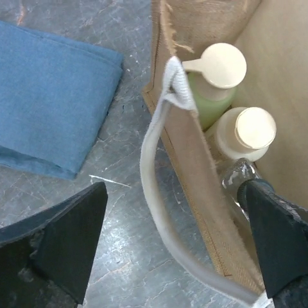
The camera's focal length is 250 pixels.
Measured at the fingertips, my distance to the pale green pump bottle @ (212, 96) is 0.15 m.
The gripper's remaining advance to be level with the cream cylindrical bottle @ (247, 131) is 0.11 m.
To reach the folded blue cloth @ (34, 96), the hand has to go left.
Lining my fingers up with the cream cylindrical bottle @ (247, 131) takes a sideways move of 0.08 m right.
